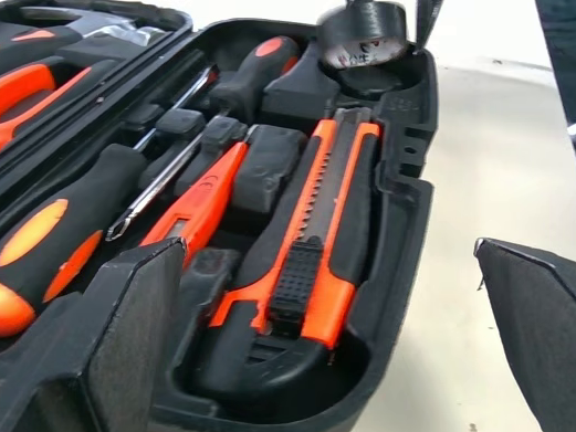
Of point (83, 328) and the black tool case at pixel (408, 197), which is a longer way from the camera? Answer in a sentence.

Out of point (83, 328) and the black tool case at pixel (408, 197), the one further from the camera is the black tool case at pixel (408, 197).

